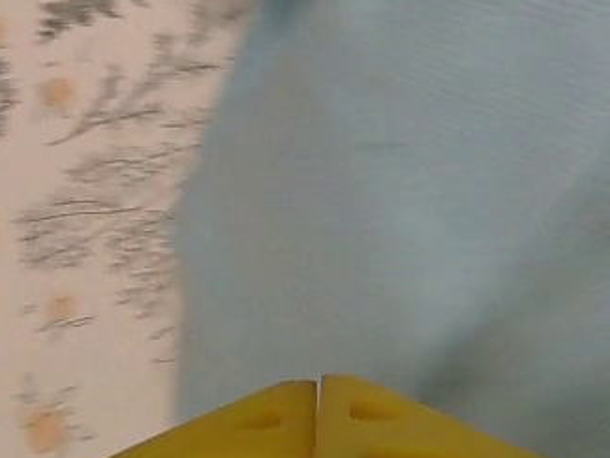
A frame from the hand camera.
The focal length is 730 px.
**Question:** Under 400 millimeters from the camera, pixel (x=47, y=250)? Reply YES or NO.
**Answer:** YES

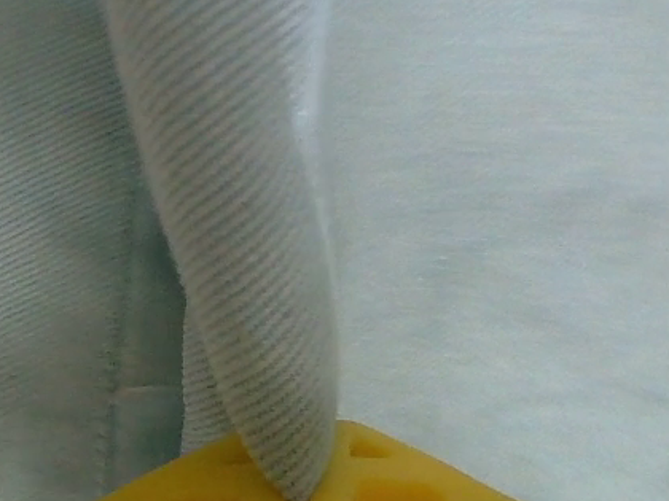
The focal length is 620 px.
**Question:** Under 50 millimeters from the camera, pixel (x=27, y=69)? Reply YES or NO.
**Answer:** NO

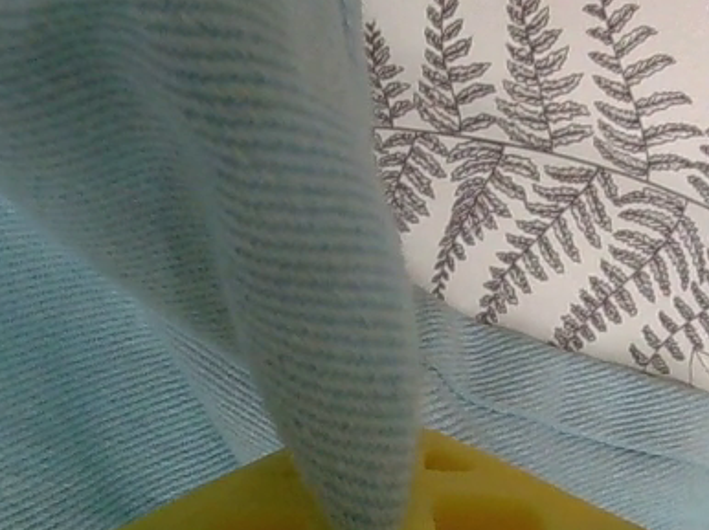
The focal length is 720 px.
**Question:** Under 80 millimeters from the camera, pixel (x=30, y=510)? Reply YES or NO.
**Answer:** NO

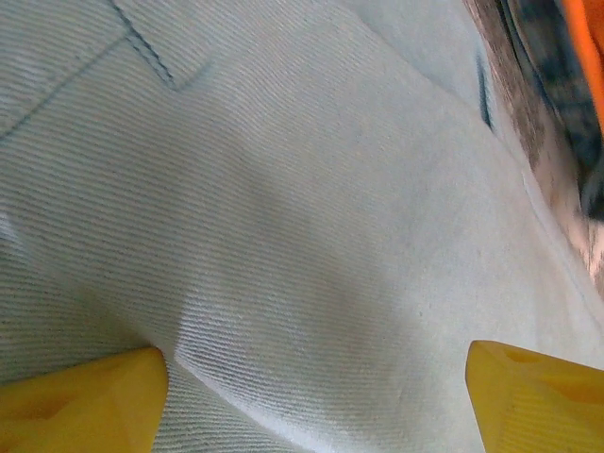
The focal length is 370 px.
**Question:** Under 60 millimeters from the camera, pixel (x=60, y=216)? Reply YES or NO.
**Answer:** NO

